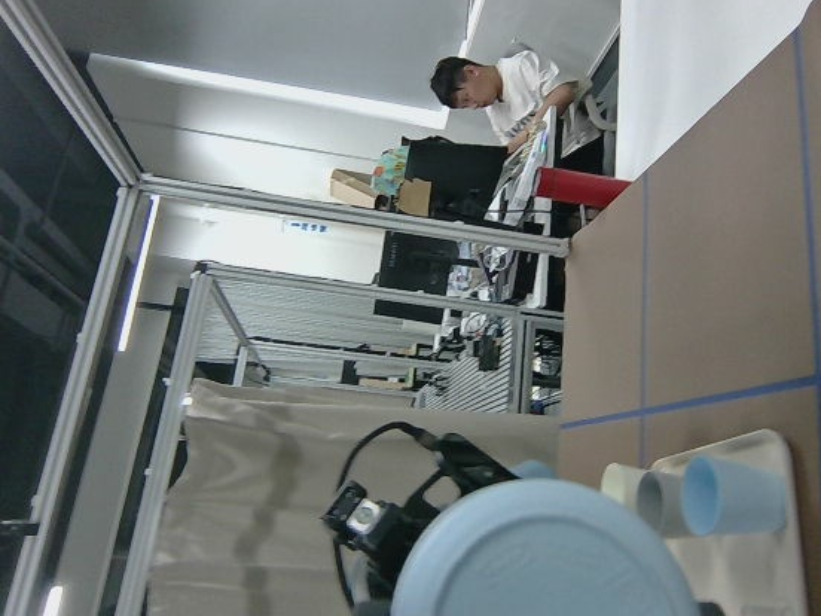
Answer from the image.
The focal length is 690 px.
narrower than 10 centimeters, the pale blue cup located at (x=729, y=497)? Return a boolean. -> True
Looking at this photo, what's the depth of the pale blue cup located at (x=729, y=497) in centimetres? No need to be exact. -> Approximately 59 centimeters.
